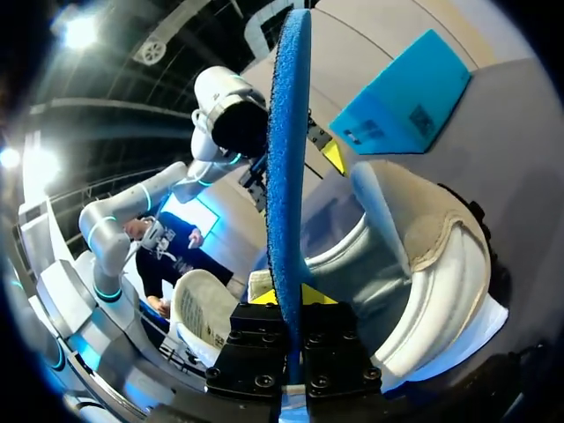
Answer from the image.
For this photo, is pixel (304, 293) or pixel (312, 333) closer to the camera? Pixel (312, 333).
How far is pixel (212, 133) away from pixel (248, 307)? 0.184 m.
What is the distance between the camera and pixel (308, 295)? 0.095 m.
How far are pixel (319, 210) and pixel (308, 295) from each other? 0.467 m.
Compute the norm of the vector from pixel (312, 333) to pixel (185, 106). 5.636 m.
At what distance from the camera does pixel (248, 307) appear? 0.085 m.
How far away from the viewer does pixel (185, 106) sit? 3.746 m.
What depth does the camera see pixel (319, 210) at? 0.553 m.
